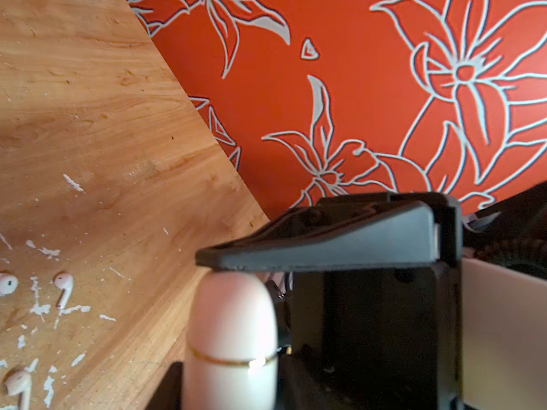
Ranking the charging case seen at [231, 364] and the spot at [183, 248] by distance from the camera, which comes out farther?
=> The spot at [183, 248]
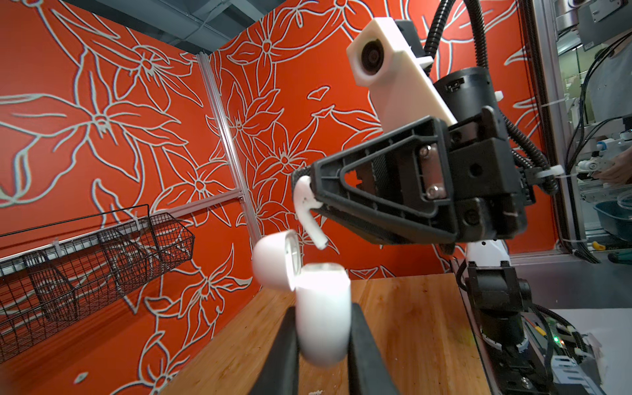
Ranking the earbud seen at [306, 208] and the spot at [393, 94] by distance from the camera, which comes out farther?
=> The spot at [393, 94]
